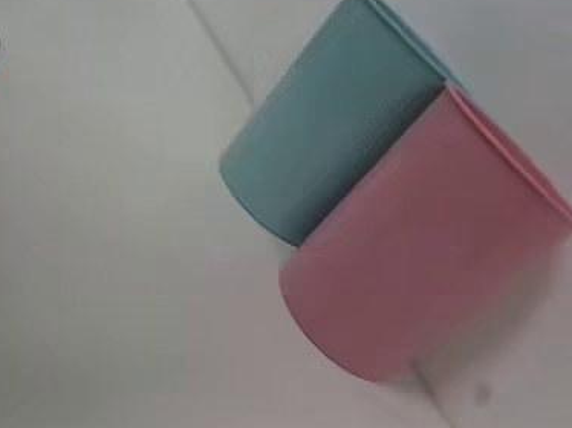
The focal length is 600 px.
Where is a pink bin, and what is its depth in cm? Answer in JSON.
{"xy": [445, 222], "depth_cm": 45.6}
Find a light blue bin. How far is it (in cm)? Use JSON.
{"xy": [364, 75], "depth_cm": 52.5}
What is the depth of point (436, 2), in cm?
66.6
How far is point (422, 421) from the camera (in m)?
0.56
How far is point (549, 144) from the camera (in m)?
0.57
